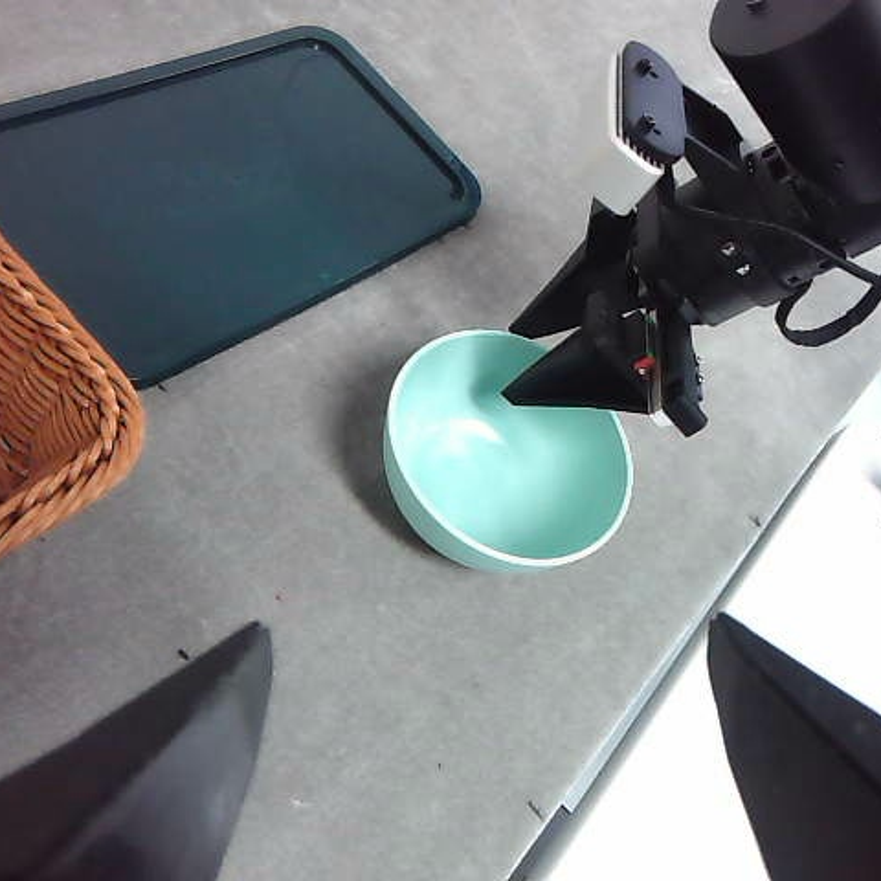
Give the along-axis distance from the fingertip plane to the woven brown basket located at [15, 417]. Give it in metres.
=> 0.203 metres
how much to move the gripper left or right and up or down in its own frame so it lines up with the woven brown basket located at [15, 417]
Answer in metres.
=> left 0.186 metres, then down 0.034 metres
